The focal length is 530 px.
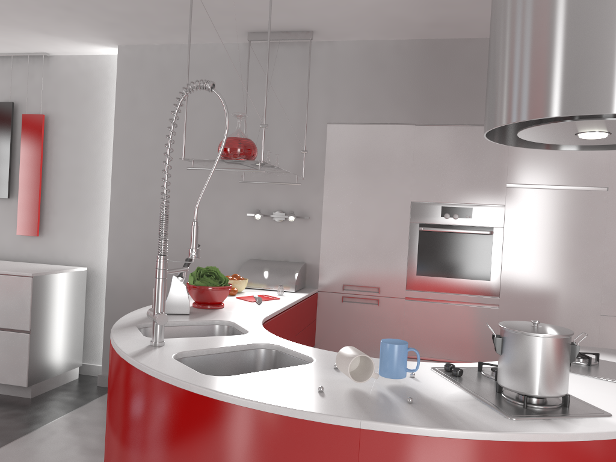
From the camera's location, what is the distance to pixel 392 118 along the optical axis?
3601 millimetres

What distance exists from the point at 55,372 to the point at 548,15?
3925mm

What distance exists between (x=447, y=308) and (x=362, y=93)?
156 cm

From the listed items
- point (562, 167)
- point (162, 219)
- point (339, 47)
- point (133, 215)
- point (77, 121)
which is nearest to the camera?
point (162, 219)

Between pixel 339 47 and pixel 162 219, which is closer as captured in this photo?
pixel 162 219

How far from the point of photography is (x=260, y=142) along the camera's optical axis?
3803 mm

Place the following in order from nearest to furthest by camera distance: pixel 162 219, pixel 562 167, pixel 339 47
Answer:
pixel 162 219 < pixel 562 167 < pixel 339 47

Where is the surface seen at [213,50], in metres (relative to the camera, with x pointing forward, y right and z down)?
(3.88, -0.69, -1.32)

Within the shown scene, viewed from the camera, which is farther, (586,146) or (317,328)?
(317,328)

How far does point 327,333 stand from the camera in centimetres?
370

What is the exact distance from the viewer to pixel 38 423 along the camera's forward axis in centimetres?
331

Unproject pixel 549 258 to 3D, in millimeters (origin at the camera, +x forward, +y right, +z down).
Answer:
(3388, 1534, 174)

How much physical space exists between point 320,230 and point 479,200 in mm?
1074

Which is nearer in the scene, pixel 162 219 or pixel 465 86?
pixel 162 219

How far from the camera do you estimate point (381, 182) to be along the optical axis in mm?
3617

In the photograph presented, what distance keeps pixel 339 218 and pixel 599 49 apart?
2406 mm

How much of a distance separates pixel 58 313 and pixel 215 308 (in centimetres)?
193

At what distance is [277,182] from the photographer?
3.52 metres

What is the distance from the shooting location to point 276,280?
11.4 feet

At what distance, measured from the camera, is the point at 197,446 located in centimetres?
142

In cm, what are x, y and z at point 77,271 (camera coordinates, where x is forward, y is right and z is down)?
(415, -179, 31)

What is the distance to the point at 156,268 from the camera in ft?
6.03

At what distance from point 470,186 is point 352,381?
227 centimetres
